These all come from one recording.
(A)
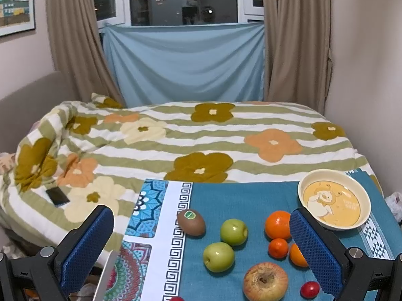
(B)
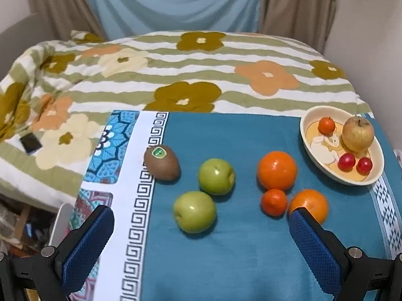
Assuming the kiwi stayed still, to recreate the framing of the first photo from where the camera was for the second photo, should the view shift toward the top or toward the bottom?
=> toward the top
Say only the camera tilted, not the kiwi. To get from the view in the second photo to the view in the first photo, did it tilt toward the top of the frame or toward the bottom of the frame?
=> toward the top of the frame
